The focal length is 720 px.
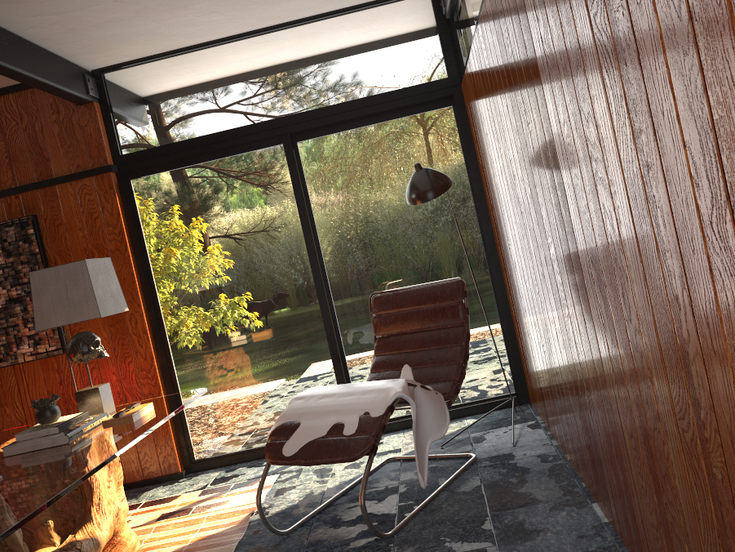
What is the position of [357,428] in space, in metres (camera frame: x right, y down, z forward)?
(-0.04, 0.61, 2.92)

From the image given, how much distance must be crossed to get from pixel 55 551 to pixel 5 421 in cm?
204

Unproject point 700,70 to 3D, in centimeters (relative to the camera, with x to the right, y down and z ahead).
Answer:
(47, -29, 100)

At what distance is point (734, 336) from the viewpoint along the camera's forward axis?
43.0 inches

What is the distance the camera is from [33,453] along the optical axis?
9.43 ft

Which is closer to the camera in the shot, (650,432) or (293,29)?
(650,432)

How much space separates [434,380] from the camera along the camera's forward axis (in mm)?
3612

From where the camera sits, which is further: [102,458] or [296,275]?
[296,275]

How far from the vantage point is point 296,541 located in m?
3.06

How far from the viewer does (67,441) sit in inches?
115

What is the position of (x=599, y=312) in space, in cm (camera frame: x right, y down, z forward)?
(64, 10, 197)

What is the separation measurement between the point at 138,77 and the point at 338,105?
1.26 metres

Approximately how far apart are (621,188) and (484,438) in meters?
2.62

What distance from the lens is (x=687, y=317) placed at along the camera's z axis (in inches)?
50.5

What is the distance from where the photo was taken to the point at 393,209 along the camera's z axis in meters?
4.44

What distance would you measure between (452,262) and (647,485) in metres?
2.65

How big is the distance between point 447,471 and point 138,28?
2855 millimetres

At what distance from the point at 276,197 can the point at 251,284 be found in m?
0.56

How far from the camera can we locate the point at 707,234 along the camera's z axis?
1108 mm

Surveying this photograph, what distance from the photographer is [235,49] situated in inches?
174

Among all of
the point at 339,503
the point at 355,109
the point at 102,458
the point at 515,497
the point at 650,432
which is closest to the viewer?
the point at 650,432

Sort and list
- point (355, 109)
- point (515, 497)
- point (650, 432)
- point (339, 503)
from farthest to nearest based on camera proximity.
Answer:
point (355, 109), point (339, 503), point (515, 497), point (650, 432)
